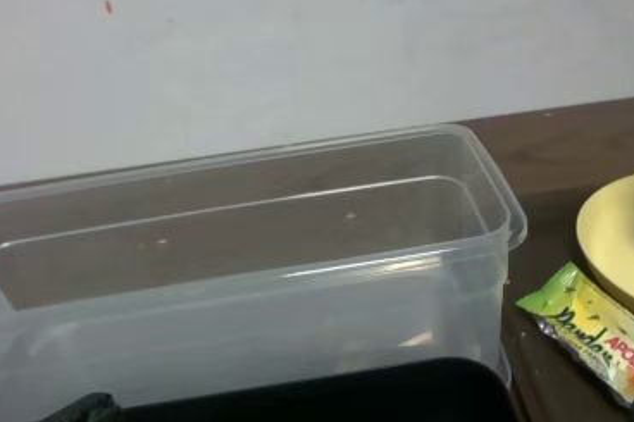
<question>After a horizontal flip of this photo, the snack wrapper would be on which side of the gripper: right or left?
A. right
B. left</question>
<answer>B. left</answer>
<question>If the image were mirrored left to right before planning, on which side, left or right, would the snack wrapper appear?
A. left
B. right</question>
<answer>A. left</answer>
